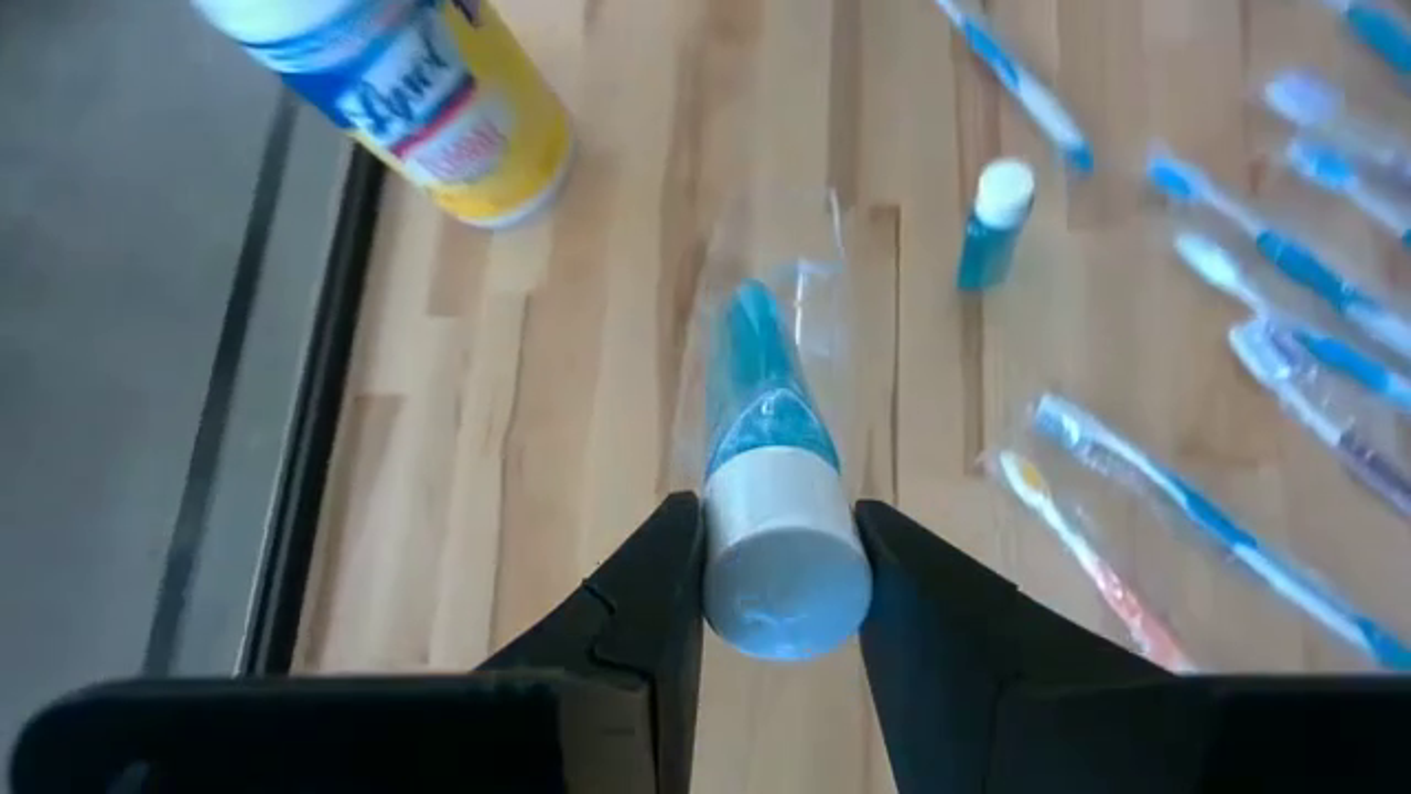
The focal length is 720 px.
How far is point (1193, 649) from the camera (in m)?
0.34
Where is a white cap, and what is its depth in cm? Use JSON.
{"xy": [785, 563], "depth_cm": 8.9}
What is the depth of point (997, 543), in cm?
37.5
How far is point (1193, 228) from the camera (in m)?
0.38
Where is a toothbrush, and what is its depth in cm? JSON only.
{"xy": [1065, 422], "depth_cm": 37.6}
